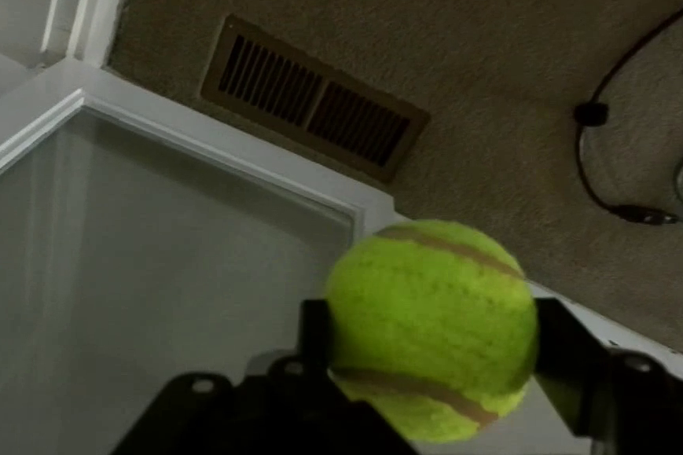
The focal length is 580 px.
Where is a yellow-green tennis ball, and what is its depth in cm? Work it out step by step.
Position in the image: (428, 295)
Edge pixels: (427, 221), (439, 441)
Apparent span = sqrt((439 - 427)^2 + (441 - 221)^2) = 220 px
Actual span ≈ 6.0 cm
Depth = focal length * actual span / apparent span = 580 * 6.0 / 220 = 15.8 cm
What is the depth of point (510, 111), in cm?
86.2
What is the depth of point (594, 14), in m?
0.772
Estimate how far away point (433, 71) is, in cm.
84.4
